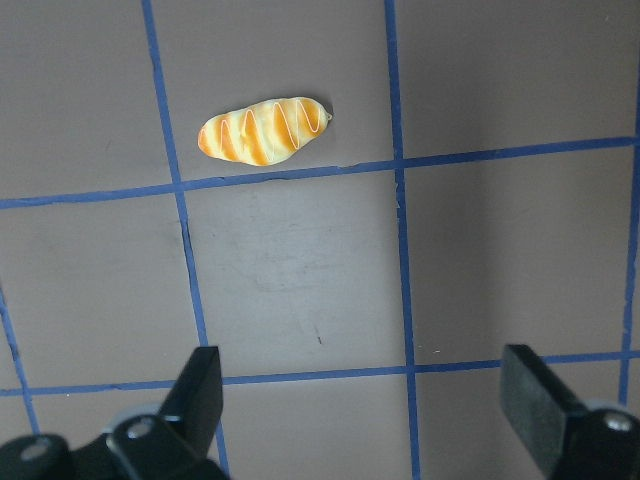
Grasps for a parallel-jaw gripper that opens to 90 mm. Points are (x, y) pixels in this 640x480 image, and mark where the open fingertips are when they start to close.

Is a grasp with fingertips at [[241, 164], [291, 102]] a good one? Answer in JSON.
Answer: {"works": false, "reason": "finger_hits_object"}

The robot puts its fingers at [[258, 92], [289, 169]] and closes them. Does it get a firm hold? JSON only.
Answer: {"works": true}

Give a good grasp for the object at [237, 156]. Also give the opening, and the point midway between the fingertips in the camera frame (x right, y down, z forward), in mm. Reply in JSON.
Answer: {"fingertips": [[254, 94], [277, 172]], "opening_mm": 82, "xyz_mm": [-64, -107, 481]}

